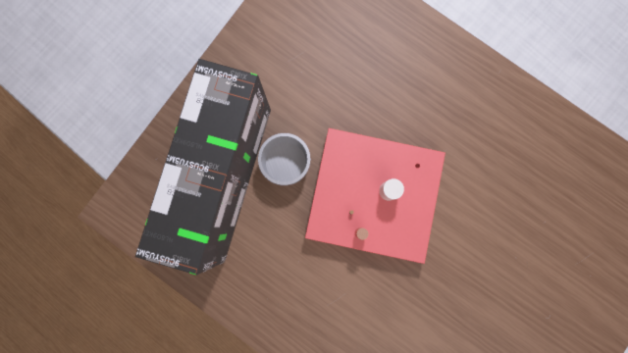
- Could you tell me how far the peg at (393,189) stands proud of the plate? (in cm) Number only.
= 3.3
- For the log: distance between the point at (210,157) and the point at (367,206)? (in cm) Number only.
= 18.7
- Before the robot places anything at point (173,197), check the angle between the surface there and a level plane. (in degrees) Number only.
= 0
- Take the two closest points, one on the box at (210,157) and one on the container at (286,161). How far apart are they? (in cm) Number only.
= 0.6
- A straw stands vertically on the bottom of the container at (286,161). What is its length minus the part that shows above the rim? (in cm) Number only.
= 3.1
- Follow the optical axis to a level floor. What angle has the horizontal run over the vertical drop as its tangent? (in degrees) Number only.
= 5
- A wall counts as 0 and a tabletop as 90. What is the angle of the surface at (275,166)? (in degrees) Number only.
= 90
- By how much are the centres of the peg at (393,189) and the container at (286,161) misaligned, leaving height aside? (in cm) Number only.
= 11.8
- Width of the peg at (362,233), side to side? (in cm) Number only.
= 1.2
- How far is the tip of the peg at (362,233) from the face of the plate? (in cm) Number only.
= 2.6
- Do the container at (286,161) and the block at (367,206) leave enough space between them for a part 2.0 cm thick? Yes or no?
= no
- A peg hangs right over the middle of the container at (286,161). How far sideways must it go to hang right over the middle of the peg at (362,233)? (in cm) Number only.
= 11.4
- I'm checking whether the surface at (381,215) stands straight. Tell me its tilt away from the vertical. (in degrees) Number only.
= 90
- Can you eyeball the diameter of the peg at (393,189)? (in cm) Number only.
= 2.1
